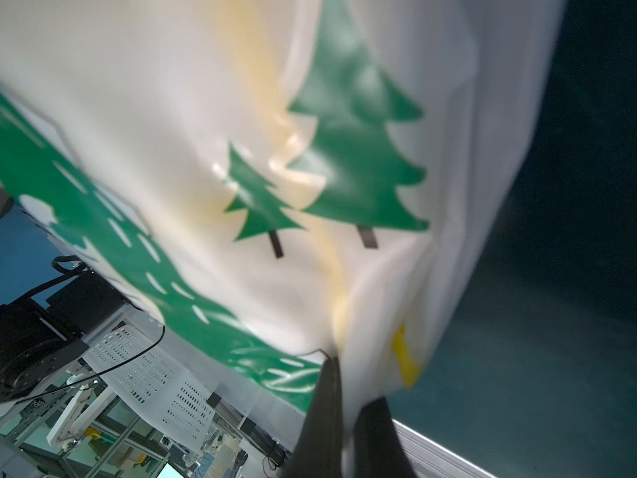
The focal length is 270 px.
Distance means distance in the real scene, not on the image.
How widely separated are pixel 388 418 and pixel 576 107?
0.074m

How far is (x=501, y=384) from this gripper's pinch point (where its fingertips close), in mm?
64

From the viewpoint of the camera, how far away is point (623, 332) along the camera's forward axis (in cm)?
6.3

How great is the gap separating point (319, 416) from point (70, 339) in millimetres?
415

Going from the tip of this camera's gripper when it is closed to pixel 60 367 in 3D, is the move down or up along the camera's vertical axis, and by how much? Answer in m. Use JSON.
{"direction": "down", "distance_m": 0.098}

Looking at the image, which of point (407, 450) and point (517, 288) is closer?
point (517, 288)

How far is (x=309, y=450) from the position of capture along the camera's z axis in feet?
0.196

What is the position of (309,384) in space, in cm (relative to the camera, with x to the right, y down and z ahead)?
(-0.3, 5.3, 10.7)

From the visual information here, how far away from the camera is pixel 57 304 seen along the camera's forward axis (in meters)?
0.349

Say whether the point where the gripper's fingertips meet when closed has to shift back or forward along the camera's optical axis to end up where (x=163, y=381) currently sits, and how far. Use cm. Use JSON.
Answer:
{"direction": "forward", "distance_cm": 54.5}

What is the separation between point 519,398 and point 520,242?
2.77 inches

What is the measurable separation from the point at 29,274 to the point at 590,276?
79.9 centimetres

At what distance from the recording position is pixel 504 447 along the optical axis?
12.3 centimetres

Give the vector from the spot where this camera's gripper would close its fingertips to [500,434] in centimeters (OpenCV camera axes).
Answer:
(7.6, 3.4, 2.2)

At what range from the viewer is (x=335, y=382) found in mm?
80

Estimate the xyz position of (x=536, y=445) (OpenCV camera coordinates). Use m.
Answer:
(0.092, 0.081, 0.109)

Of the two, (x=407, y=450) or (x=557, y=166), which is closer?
(x=557, y=166)

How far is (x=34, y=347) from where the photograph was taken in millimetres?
319

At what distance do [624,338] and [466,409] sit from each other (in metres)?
0.076

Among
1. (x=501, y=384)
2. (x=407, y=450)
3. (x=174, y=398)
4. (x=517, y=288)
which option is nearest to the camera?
(x=517, y=288)

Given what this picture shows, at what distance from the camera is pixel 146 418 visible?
1.943 ft

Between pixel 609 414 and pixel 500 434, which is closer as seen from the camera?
pixel 609 414

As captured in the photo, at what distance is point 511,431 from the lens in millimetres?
113

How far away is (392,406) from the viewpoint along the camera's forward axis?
16.1 cm

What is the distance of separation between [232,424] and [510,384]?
2.708 ft

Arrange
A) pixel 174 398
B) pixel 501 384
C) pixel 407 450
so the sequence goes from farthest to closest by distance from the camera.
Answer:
1. pixel 174 398
2. pixel 407 450
3. pixel 501 384

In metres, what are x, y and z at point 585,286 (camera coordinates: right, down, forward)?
(0.065, 0.011, 0.062)
